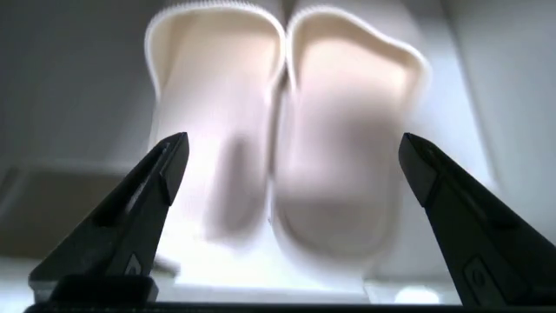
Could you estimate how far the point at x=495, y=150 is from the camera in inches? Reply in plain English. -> The camera is 7.0 inches from the point at x=495, y=150.
